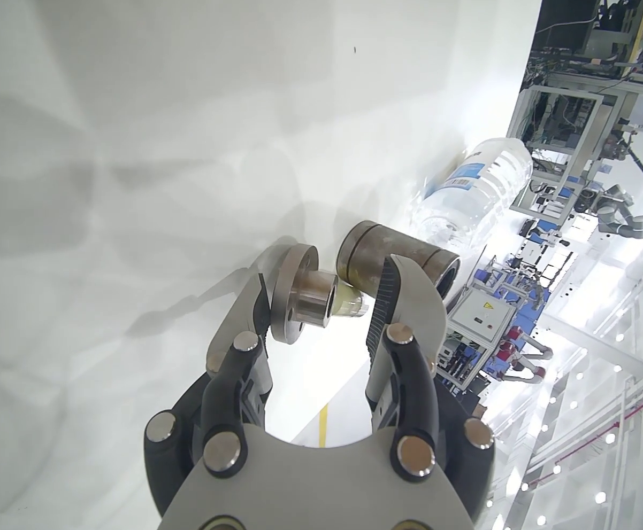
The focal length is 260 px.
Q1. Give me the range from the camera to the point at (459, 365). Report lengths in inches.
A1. 179 in

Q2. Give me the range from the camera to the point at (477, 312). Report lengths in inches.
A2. 154 in

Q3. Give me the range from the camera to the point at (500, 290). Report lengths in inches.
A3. 166 in

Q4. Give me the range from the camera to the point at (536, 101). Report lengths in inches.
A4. 113 in

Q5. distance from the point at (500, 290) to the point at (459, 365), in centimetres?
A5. 150 cm

